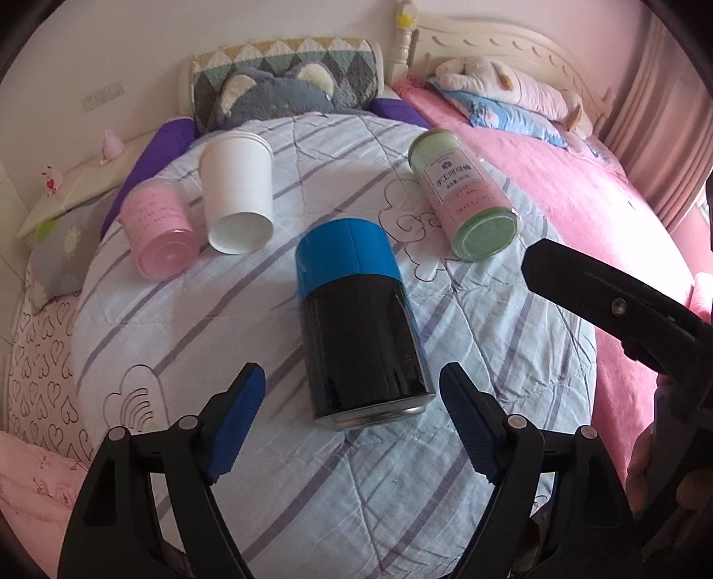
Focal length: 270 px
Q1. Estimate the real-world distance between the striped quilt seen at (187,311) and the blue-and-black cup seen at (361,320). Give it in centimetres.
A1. 13.5 centimetres

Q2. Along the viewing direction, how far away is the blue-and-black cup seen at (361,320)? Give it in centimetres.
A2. 12.8 centimetres

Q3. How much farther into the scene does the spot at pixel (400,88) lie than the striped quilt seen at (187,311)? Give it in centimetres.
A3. 71.2 centimetres

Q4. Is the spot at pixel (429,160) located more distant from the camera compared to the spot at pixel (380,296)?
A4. yes

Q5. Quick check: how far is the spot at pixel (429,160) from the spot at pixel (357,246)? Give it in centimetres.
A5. 14.6 centimetres

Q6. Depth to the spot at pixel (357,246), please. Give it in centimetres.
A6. 14.9 centimetres

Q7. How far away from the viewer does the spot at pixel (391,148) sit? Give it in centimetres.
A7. 31.8 centimetres

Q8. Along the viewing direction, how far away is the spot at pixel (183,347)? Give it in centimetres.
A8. 16.4 centimetres

